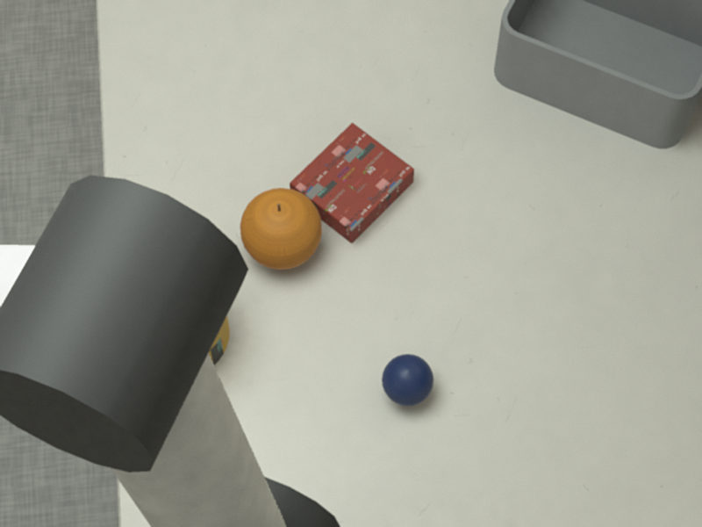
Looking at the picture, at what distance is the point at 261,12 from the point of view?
140.6 centimetres

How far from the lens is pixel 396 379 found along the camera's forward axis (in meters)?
1.19

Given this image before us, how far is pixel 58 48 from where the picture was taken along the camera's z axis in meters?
2.31

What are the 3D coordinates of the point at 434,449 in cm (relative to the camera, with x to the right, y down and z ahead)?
(6.9, 15.3, 120.6)

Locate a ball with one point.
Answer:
[407,379]

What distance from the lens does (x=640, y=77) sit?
1367 mm

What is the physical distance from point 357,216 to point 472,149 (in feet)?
0.45

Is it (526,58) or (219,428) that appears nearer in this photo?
(219,428)

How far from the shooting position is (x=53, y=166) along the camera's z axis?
2208 mm

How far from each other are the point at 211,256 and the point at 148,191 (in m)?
0.04

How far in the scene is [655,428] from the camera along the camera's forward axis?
3.983ft

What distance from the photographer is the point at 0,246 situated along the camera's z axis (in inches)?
27.56

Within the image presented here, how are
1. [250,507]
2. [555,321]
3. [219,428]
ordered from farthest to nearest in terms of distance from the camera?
1. [555,321]
2. [250,507]
3. [219,428]

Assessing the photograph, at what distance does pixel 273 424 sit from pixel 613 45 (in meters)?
0.49

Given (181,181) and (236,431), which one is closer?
(236,431)

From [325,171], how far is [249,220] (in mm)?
96

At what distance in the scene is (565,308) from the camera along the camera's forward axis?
49.74 inches

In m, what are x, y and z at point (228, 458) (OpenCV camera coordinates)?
(-0.064, 0.101, 0.762)
